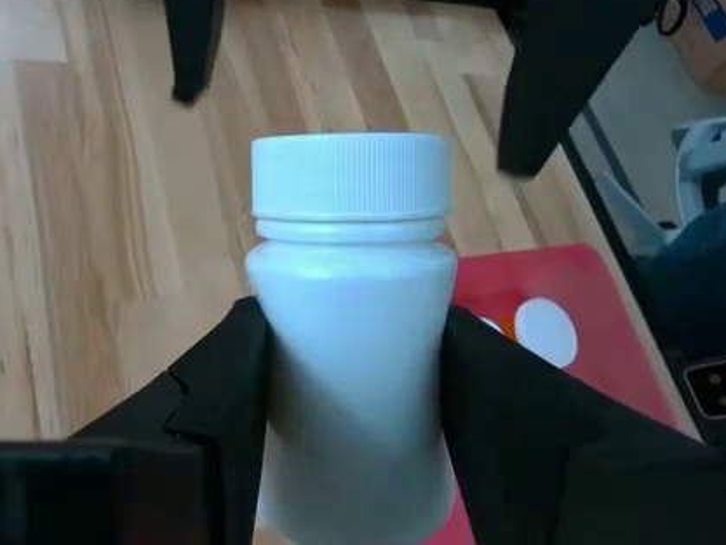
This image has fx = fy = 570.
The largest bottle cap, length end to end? ~1.3 inches
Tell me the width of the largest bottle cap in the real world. ~0.5 inches
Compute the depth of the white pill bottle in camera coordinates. ~3.5 inches
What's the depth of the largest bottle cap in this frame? ~3.5 inches
